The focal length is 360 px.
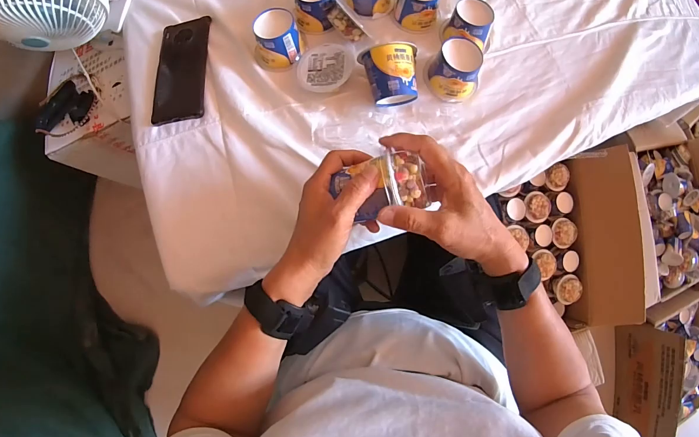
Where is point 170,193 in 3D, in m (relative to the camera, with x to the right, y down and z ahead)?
(-0.216, -0.030, 0.398)

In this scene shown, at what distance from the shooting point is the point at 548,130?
0.398 m

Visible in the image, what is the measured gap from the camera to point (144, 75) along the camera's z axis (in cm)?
41.9

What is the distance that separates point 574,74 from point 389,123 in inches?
11.40

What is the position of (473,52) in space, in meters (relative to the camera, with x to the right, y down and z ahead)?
(0.139, -0.185, 0.356)

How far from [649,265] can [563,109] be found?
2.066ft

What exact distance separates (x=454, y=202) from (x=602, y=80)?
370mm

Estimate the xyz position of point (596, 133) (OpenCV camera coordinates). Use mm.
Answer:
(336, -115, 398)

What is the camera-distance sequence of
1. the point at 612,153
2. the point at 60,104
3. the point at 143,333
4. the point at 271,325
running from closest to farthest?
1. the point at 271,325
2. the point at 60,104
3. the point at 612,153
4. the point at 143,333

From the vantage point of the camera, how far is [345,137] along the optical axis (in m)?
0.400

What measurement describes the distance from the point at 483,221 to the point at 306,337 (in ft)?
0.645

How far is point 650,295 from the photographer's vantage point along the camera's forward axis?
0.688 meters

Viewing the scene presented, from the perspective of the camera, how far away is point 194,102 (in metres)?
0.407

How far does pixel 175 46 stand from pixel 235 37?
0.089 meters

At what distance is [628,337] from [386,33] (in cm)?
102.5

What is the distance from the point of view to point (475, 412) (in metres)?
0.243

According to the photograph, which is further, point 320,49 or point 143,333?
point 143,333

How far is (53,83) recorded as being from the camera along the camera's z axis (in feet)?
1.656

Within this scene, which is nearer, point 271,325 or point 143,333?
point 271,325

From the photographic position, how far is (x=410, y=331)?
0.396 metres

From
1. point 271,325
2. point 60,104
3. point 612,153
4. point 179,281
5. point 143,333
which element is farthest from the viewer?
point 143,333

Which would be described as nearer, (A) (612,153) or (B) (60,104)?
(B) (60,104)

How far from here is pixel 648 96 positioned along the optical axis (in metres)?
0.403
